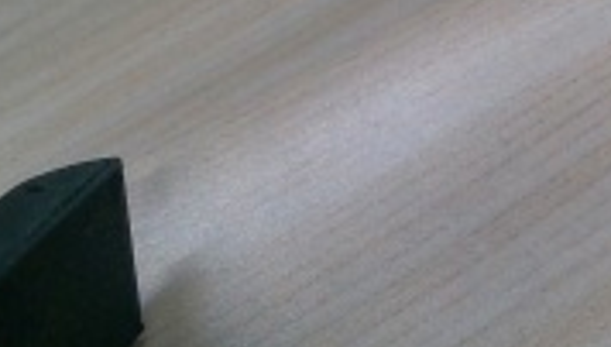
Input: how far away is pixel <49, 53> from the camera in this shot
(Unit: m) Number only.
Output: 0.178
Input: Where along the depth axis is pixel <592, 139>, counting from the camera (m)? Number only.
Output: 0.150
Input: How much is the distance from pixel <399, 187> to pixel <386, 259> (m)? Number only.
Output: 0.018
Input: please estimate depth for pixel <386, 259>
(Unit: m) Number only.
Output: 0.141
